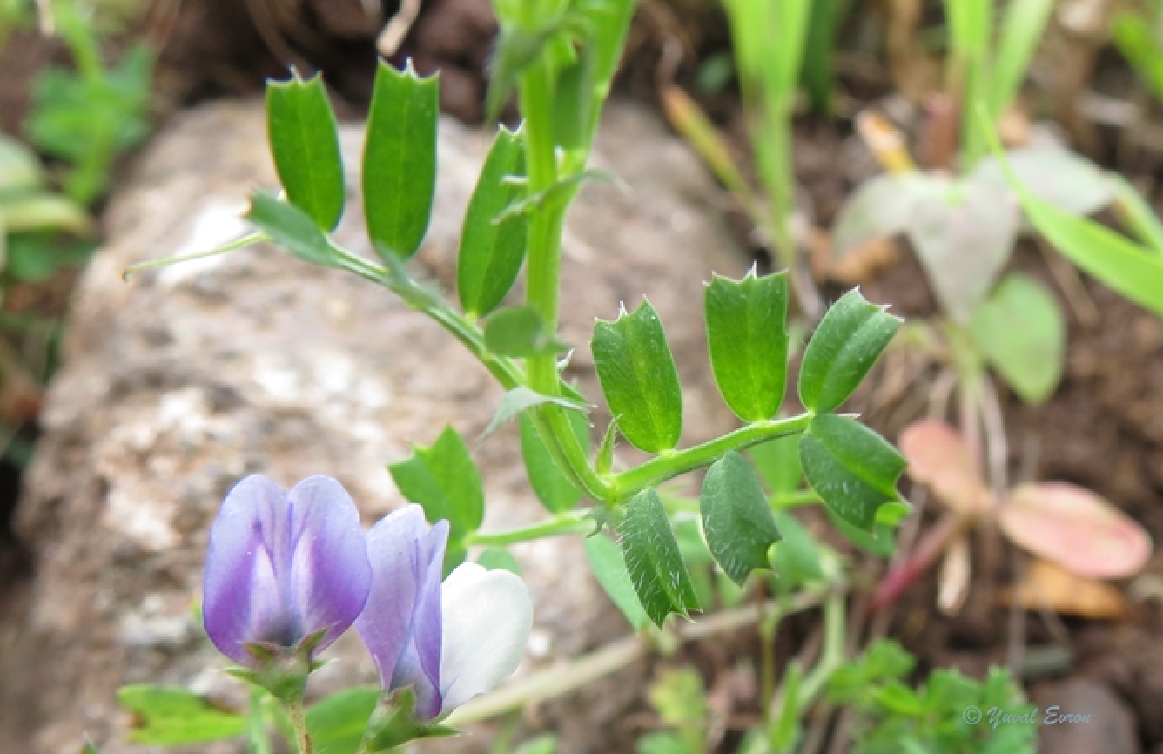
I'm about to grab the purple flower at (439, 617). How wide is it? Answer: 1.2 centimetres
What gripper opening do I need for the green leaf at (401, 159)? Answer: 0.6 centimetres
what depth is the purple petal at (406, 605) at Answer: 11.0 centimetres
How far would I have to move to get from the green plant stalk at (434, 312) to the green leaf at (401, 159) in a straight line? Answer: 1.5 centimetres
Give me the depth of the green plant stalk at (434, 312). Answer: 11.5 centimetres
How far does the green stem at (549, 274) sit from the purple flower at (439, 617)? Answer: 2.7 centimetres
